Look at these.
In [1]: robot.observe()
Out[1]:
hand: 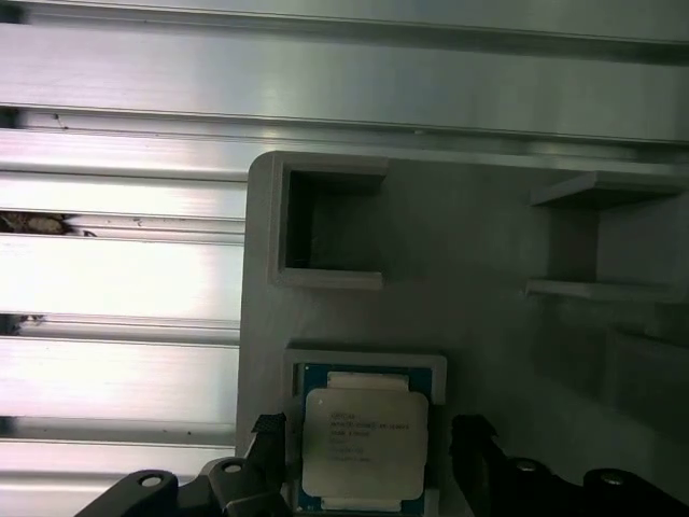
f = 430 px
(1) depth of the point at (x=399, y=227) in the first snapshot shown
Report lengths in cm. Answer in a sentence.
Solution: I'd estimate 16.0 centimetres.
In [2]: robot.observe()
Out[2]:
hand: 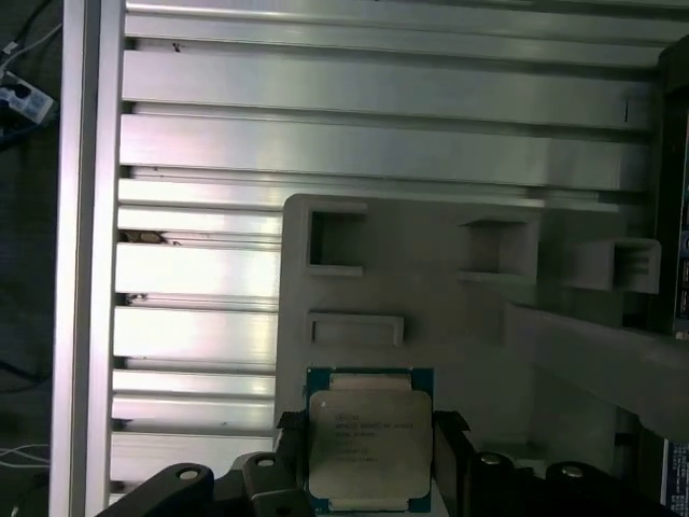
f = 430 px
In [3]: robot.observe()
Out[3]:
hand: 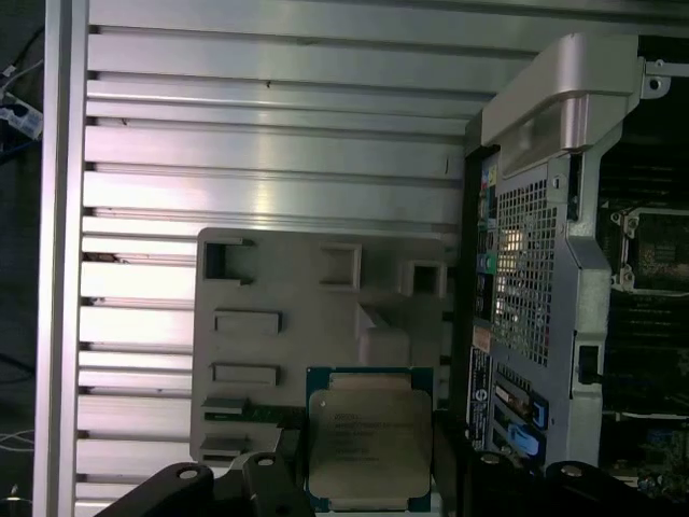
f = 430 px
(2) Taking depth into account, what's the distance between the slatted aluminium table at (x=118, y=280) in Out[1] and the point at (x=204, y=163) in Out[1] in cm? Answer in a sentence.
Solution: They're about 5.6 centimetres apart.
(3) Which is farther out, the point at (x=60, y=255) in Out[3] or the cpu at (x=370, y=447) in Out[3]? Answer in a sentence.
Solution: It's the point at (x=60, y=255) in Out[3].
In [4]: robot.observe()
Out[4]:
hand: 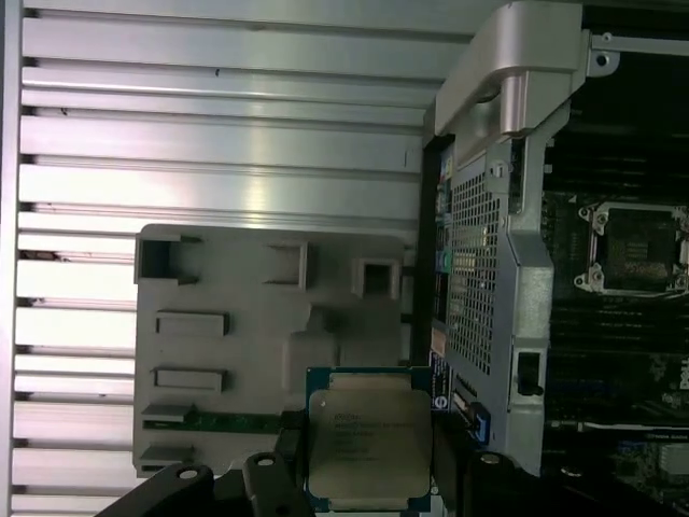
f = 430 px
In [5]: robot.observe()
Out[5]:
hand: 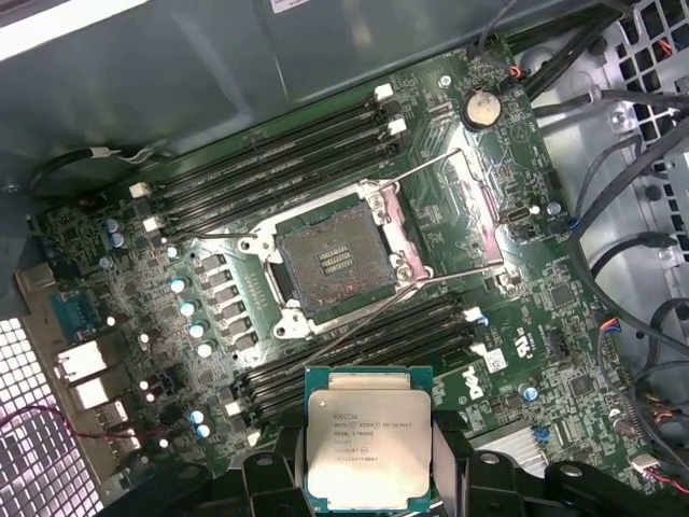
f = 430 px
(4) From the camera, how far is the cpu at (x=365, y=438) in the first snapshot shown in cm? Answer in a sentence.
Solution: It's roughly 14.6 centimetres from the lens.
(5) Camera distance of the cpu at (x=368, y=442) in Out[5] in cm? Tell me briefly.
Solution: About 14.3 centimetres from the camera.
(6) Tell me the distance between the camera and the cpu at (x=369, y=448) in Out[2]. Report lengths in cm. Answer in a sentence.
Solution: Its depth is about 14.0 centimetres.
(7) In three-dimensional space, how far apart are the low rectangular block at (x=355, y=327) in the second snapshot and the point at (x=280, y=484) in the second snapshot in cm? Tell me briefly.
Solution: Roughly 15.6 centimetres.
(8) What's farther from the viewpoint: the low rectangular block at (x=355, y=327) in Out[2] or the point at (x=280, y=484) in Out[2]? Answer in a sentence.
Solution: The low rectangular block at (x=355, y=327) in Out[2] is further.
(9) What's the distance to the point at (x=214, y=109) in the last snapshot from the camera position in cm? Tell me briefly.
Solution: Somewhere near 21.9 centimetres.
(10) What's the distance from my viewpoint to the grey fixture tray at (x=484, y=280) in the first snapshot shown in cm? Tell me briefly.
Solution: Approximately 16.2 centimetres.
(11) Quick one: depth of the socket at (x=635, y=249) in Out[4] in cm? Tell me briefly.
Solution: Depth: 34.5 centimetres.
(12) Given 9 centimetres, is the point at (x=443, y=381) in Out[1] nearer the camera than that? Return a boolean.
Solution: false
